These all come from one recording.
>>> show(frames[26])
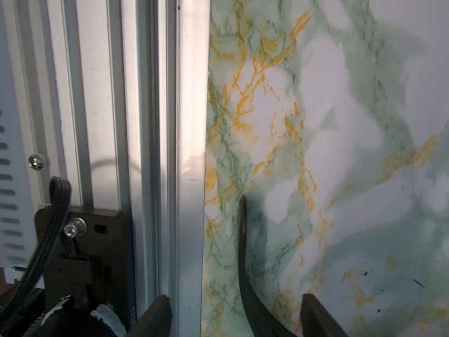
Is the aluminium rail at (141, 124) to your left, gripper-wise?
Yes
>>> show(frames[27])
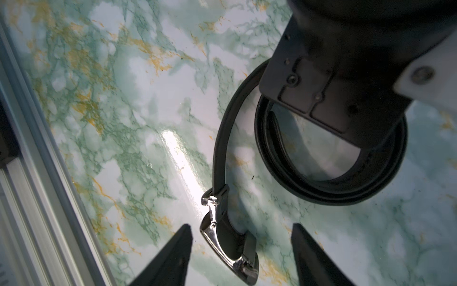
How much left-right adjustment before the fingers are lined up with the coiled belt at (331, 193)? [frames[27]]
Right 3.2 in
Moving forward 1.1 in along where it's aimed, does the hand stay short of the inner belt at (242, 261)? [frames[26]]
Yes
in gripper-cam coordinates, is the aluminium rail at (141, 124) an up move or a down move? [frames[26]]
Up
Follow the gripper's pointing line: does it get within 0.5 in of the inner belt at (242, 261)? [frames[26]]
No
